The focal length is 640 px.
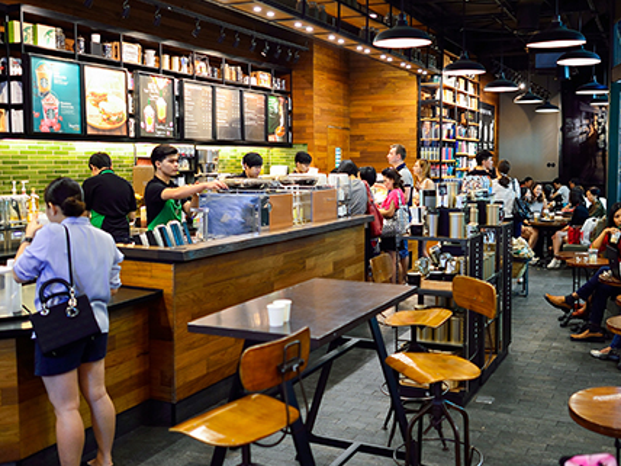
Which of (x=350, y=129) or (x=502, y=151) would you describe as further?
(x=502, y=151)

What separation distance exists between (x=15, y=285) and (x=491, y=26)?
13000 millimetres

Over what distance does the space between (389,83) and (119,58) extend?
5782mm

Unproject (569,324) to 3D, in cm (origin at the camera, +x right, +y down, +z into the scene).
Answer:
(290, 103, 691)

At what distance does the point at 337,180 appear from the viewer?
6.74 metres

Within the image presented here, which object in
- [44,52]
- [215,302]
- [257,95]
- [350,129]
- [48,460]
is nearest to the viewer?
[48,460]

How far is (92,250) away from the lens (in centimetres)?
349

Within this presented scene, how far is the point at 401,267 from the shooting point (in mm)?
7646

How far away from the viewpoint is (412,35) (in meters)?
6.57

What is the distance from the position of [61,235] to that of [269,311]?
3.87 feet

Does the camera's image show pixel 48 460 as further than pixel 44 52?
No

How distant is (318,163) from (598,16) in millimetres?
6428

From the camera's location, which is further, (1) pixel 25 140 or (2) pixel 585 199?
(2) pixel 585 199

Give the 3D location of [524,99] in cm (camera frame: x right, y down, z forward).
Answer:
(480, -299, 1374)

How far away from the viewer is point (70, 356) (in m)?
3.44

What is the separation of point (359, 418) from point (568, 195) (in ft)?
32.9

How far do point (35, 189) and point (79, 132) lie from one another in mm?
774

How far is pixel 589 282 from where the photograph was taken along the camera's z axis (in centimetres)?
646

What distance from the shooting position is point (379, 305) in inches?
138

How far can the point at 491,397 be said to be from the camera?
4811 mm

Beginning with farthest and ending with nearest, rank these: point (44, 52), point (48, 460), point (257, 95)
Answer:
point (257, 95) > point (44, 52) > point (48, 460)

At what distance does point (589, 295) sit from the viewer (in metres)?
6.62

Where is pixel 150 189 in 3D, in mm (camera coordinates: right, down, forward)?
(-1274, -356, 5279)
